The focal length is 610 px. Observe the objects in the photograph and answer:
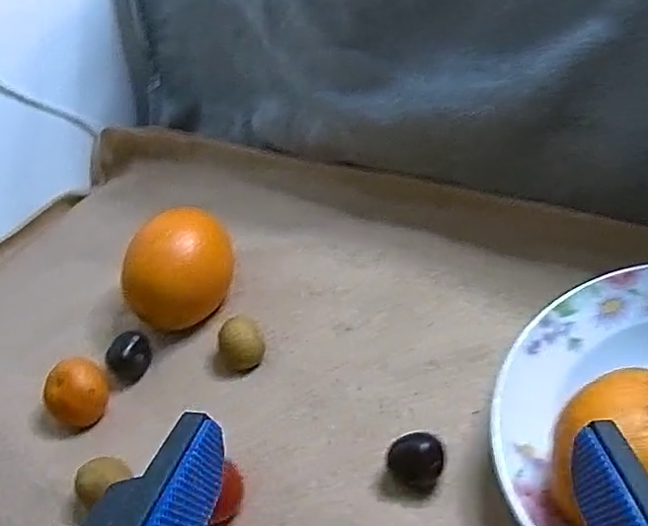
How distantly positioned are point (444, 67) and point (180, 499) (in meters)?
0.287

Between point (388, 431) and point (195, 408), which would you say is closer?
point (388, 431)

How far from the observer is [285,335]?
12.96 inches

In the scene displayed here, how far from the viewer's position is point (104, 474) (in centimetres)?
24.8

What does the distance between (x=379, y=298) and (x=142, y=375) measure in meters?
0.140

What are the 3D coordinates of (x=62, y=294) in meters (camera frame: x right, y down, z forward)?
(-0.185, 0.021, 0.402)

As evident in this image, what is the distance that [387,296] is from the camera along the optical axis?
334 mm

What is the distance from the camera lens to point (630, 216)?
0.991 ft

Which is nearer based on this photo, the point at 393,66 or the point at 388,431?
the point at 388,431

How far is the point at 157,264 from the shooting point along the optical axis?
32.4 centimetres

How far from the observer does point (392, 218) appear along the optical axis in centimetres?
38.8

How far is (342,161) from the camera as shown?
16.28 inches

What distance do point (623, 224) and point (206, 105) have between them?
13.40 inches

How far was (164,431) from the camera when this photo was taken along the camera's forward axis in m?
0.293

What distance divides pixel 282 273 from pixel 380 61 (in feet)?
0.459

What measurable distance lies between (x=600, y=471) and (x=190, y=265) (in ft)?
0.879

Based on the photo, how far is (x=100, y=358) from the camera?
0.344m

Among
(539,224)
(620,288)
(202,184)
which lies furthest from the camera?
(202,184)

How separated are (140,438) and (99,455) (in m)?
0.024

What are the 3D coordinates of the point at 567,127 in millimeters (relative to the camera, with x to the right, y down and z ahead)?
(124, -70, 291)

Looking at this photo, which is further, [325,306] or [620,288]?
[325,306]

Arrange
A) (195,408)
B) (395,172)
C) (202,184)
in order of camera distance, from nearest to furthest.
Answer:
(195,408)
(395,172)
(202,184)

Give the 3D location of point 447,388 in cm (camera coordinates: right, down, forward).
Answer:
(5.7, 5.9, 27.7)
